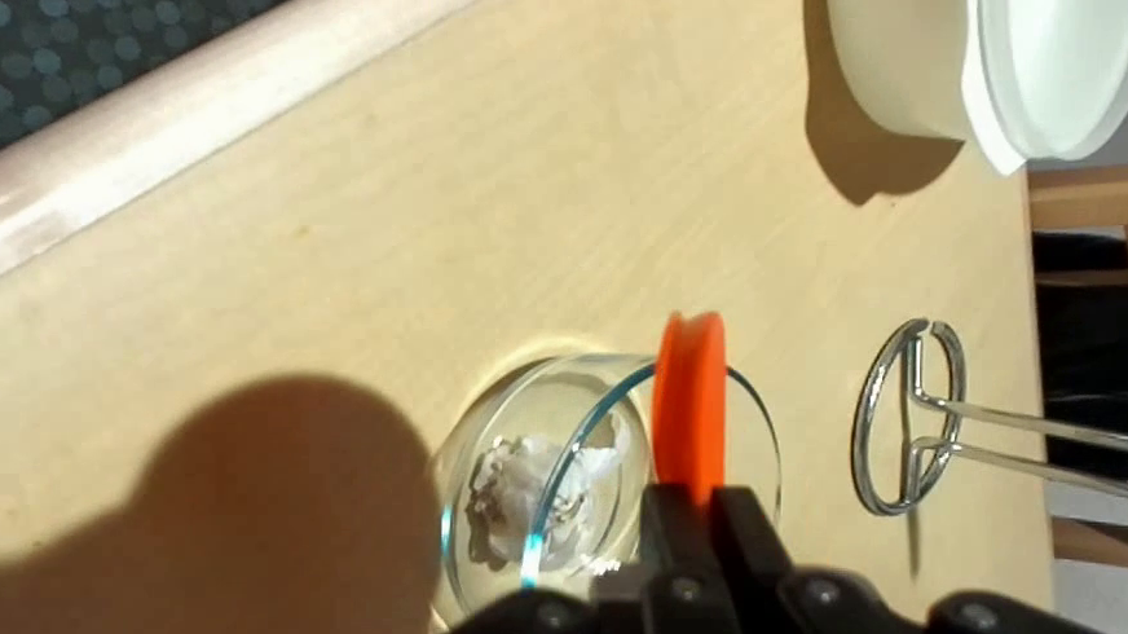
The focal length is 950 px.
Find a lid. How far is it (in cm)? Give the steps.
Location: (690, 405)
Endpoints: (652, 413), (724, 415)
Size in pixels = √((724 − 652)² + (415 − 413)²) = 72 px
Actual size ≈ 1.3 cm
Depth = focal length × actual size ÷ size in pixels = 950 × 1.3 ÷ 72 = 17.2 cm
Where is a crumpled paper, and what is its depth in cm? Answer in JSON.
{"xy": [509, 487], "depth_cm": 39.0}
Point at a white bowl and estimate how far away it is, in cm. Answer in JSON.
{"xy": [1067, 56], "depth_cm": 53.4}
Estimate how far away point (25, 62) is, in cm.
53.7
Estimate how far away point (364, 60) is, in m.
0.329
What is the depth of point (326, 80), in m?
0.321
